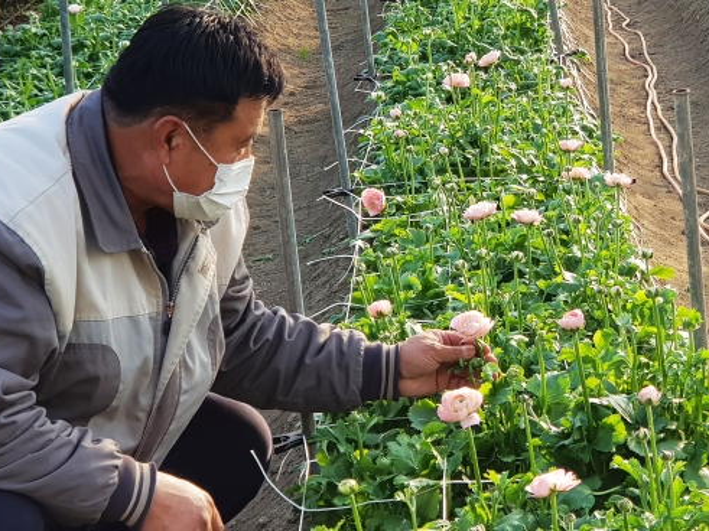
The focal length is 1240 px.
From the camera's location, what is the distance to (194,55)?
238cm

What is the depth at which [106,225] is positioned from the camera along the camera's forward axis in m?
2.45

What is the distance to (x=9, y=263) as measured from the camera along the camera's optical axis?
226cm

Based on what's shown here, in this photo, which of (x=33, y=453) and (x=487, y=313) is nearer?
(x=33, y=453)

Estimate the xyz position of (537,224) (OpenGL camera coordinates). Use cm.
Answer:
(53, 12, -358)

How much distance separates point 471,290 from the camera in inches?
140

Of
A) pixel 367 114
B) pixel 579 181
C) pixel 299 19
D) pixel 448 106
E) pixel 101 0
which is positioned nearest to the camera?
pixel 579 181

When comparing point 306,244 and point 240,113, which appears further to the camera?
point 306,244

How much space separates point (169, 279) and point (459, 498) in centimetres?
81

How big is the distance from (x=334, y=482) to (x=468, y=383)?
39cm

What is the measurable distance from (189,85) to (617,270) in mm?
1640

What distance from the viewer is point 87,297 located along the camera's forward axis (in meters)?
2.43

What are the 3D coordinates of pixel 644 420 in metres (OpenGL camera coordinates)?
(0.65, -0.35, -2.81)

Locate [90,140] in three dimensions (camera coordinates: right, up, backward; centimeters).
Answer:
(-53, 25, -246)

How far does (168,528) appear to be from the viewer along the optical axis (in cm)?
237

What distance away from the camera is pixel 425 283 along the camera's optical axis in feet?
12.2

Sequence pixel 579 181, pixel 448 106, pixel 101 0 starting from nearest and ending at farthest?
pixel 579 181 < pixel 448 106 < pixel 101 0

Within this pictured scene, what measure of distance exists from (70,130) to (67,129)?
0.02 m

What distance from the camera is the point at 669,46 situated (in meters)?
9.74

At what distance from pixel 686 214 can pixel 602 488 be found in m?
0.71

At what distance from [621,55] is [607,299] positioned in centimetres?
637

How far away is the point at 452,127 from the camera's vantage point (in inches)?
201

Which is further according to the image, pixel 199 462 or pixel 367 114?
pixel 367 114
